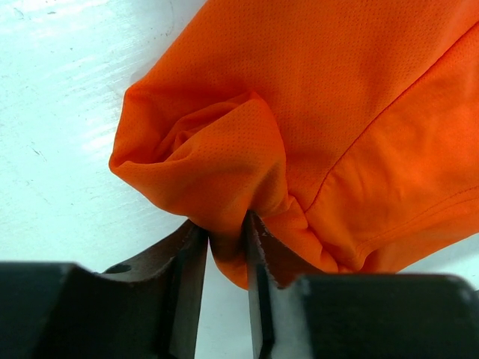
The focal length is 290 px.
Along the gripper's forward direction, how far do the fingertips have left to the orange cloth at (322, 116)?
a: 16 millimeters
b: 4 millimeters
c: 33 millimeters
d: 8 millimeters
c

How far does the orange cloth sit to either side of the jaws?
a: left: 46 millimeters
b: right: 46 millimeters
b

